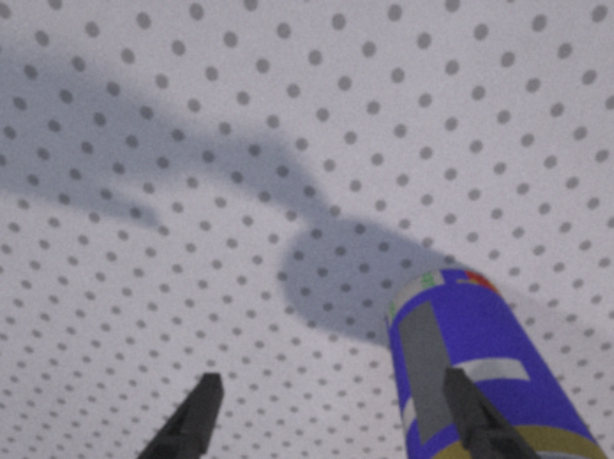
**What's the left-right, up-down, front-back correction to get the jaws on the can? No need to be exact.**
Right: 6 cm, down: 0 cm and back: 0 cm.

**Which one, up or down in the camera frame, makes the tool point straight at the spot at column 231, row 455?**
Down.

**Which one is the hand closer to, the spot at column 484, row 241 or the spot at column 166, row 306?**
The spot at column 484, row 241.

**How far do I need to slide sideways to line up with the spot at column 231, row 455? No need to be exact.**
Left: 7 cm.

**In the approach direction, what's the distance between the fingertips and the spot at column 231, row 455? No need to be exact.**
10 cm.

